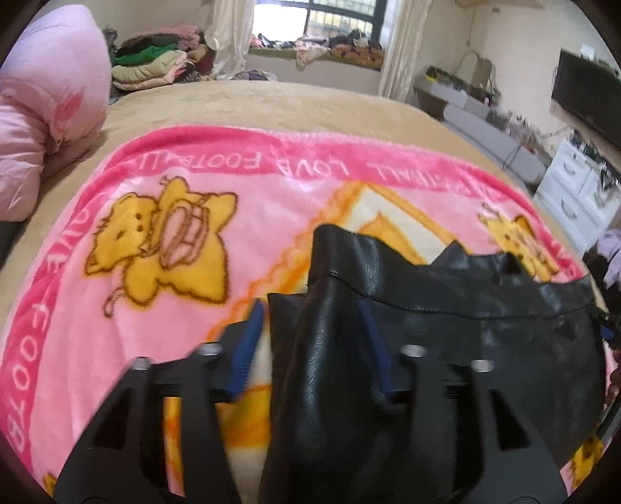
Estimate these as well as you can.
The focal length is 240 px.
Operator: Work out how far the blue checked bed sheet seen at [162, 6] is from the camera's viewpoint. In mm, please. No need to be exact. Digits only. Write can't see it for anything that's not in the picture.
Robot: can't see it
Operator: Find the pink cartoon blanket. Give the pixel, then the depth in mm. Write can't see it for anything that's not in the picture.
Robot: [155, 271], 196 mm
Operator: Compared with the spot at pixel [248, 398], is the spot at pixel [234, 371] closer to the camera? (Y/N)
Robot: Y
